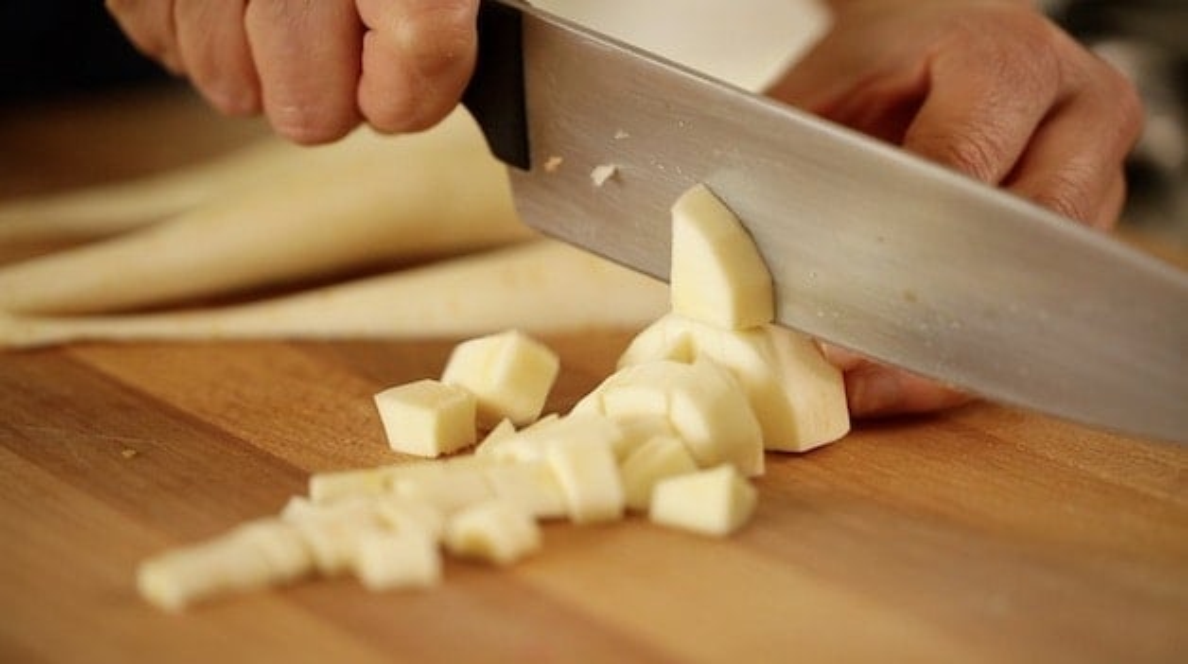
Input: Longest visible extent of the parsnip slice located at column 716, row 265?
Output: 2.7 cm
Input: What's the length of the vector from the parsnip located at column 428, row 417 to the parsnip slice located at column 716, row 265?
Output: 6.1 cm
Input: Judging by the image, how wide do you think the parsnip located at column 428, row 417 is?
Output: 1.8 cm
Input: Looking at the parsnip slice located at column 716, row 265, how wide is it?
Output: 1.7 cm
